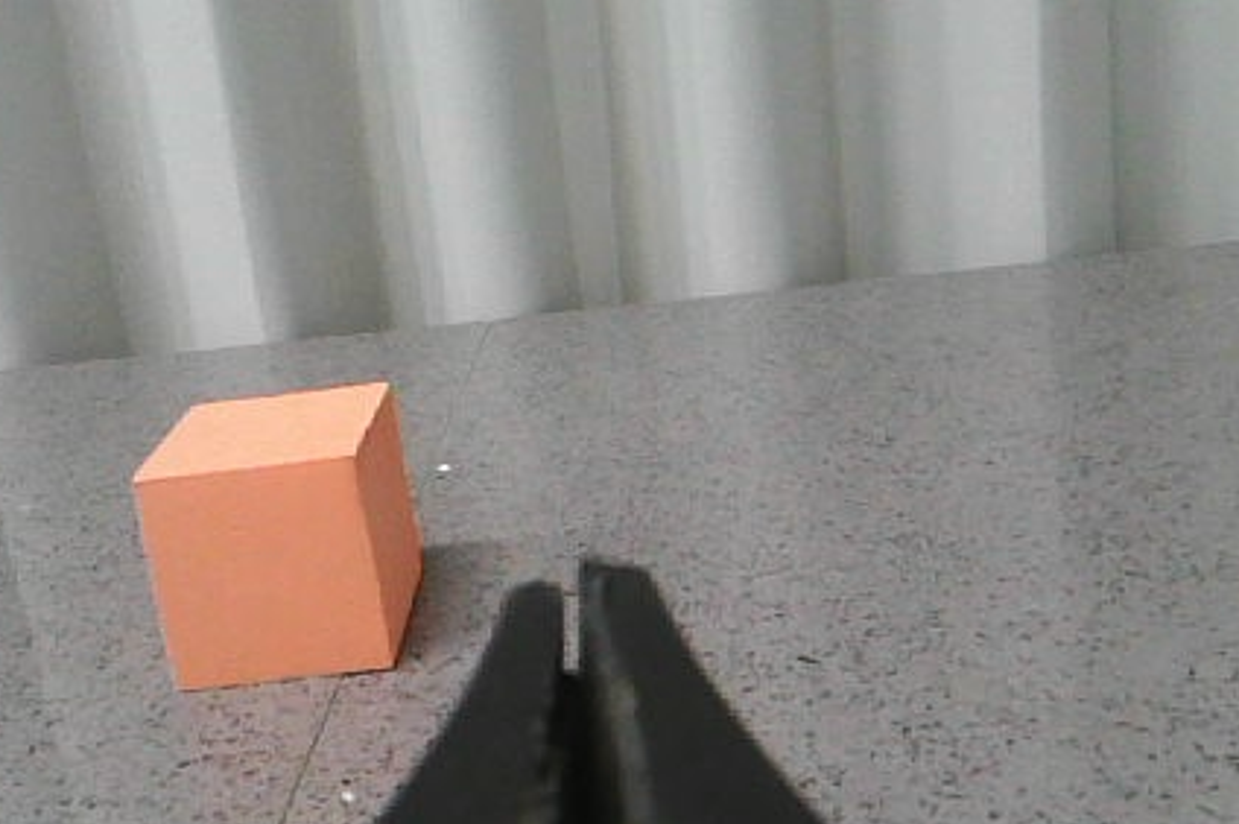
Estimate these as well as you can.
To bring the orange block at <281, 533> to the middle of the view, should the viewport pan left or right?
Left.
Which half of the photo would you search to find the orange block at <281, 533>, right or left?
Left.
